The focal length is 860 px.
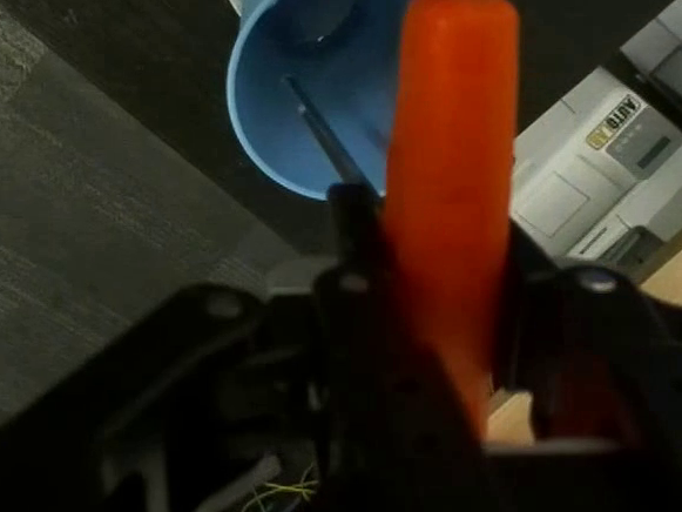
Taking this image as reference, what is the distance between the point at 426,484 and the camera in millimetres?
82

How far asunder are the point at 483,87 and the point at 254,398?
0.195 ft

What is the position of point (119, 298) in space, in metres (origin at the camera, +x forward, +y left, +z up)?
(1.523, 0.399, -0.077)

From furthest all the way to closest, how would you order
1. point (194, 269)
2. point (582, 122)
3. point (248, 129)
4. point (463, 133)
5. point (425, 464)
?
1. point (194, 269)
2. point (582, 122)
3. point (248, 129)
4. point (463, 133)
5. point (425, 464)

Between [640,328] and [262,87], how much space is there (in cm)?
26.7

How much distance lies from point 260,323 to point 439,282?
0.033 metres

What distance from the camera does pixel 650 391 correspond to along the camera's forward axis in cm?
9.6

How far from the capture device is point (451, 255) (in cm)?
13.9

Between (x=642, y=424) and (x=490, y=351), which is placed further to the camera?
(x=490, y=351)

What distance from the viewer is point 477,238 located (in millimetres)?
139

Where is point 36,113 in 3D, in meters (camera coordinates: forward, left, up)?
(1.338, 0.487, 0.228)

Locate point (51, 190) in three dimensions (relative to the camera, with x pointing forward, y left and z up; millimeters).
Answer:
(1407, 486, 109)

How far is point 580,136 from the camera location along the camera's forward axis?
4.047ft

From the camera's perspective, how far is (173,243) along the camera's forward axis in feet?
4.891

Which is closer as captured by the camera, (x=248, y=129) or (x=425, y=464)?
(x=425, y=464)

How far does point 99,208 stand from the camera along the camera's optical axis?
4.720ft

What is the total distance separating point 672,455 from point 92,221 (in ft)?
4.718

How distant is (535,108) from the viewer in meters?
0.462

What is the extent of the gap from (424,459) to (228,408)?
3.9cm

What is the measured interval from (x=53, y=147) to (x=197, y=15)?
3.412ft

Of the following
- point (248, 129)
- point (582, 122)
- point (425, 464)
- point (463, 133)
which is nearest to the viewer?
point (425, 464)

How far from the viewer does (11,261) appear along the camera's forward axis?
1.457m

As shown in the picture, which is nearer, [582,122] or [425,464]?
[425,464]
